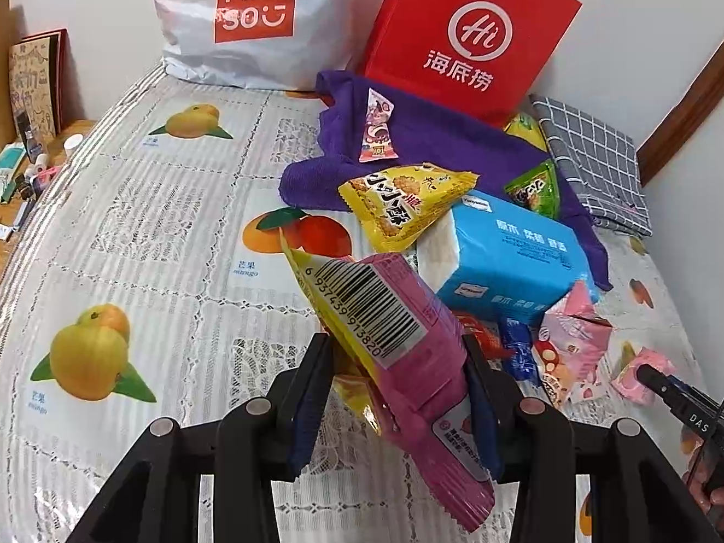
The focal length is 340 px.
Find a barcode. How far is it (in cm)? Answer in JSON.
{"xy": [395, 337], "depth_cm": 9.4}
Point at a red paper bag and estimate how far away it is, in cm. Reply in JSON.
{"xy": [471, 19], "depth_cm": 32.7}
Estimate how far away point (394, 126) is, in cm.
39.2
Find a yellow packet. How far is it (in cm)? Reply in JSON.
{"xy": [406, 205], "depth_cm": 21.8}
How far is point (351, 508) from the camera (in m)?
0.14
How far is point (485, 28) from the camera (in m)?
0.34
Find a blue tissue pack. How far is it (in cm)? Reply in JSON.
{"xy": [509, 255], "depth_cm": 22.9}
